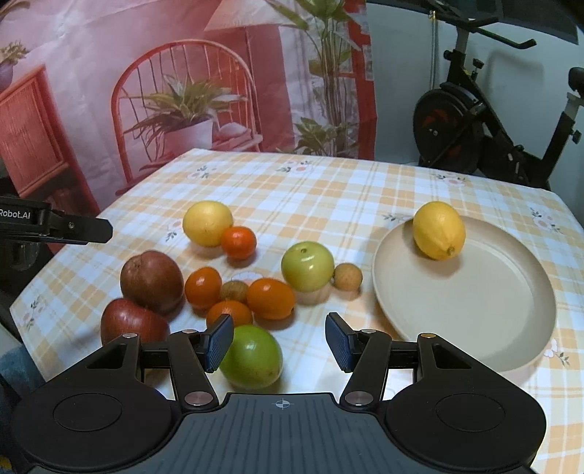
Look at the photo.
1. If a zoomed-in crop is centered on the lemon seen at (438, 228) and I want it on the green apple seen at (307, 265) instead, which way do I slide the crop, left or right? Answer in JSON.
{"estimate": "left"}
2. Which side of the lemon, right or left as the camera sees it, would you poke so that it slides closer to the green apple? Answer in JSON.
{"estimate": "right"}
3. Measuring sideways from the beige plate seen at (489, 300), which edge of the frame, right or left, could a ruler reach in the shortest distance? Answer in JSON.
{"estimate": "right"}
